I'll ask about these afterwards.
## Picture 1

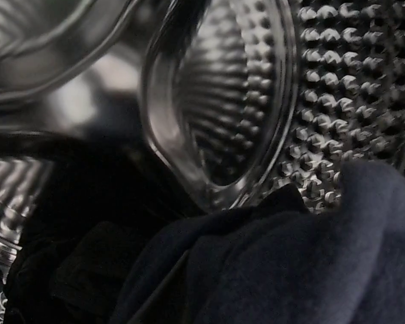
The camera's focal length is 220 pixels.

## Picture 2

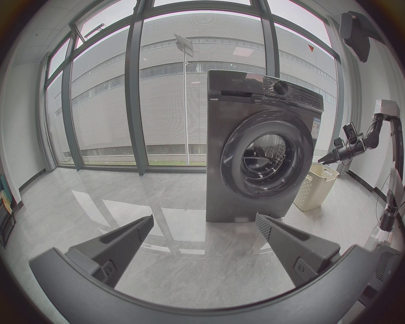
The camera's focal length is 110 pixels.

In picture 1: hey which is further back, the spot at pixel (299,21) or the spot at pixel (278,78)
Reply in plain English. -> Comparing the spot at pixel (299,21) with the spot at pixel (278,78), the object at greater depth is the spot at pixel (278,78).
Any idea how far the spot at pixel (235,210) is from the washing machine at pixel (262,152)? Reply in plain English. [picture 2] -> The actual distance between the spot at pixel (235,210) and the washing machine at pixel (262,152) is close to 14.6 in.
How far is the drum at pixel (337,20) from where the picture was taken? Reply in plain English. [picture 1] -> The drum at pixel (337,20) is at a depth of 7.3 in.
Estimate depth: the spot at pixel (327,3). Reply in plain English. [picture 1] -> The estimated depth of the spot at pixel (327,3) from the camera is 7.2 in.
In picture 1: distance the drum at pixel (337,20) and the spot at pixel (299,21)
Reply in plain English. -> Straight-line distance, the drum at pixel (337,20) to the spot at pixel (299,21): 2.3 in.
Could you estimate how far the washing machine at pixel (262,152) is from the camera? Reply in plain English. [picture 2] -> Relative to the camera, the washing machine at pixel (262,152) sits at a depth of 18.5 in.
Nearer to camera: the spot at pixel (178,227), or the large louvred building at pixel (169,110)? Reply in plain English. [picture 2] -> Between the spot at pixel (178,227) and the large louvred building at pixel (169,110), the one that comes first in depth is the spot at pixel (178,227).
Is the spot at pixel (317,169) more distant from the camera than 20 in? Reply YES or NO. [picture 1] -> NO
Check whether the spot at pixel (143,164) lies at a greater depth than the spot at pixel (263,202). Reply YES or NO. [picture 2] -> YES
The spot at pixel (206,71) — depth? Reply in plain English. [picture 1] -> The spot at pixel (206,71) has a depth from the camera of 9.8 in.
